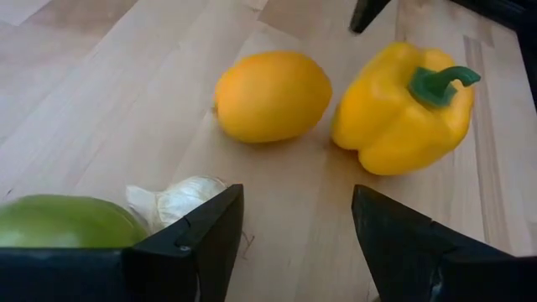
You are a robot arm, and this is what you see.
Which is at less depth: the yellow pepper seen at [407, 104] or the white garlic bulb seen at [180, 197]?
The white garlic bulb.
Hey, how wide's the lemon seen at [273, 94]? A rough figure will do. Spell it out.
Seventy-five millimetres.
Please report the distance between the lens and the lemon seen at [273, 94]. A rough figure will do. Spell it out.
One hundred fifty-five millimetres.
